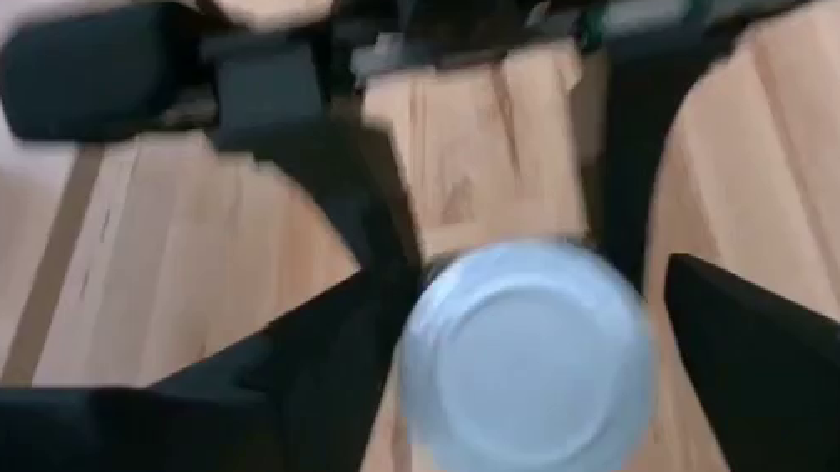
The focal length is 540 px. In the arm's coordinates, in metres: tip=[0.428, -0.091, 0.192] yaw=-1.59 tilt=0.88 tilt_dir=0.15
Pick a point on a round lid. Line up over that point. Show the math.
Round lid: pixel (529, 369)
Going straight down, the gripper lands at: (541, 281)
Error right in the picture ~ -0.002 m
Error up in the picture ~ -0.019 m
Picture right, in the arm's axes = (cos(yaw), sin(yaw)) = (cos(-1.59), sin(-1.59)) = (-0.019, -1.000)
Picture up, in the arm's axes = (-sin(yaw), cos(yaw)) = (1.000, -0.019)
Move = error right * picture right + error up * picture up = -0.002 * (-0.019, -1.000) + (-0.019) * (1.000, -0.019) = (-0.019, 0.002) m
Target = tip + move = (0.428, -0.091) + (-0.019, 0.002) = (0.409, -0.089) m
Length of the move = sqrt((-0.019)**2 + 0.002**2) = 0.019 m
Lined up before moving (within 0.02 m)? 0.019 < 0.02, so yes
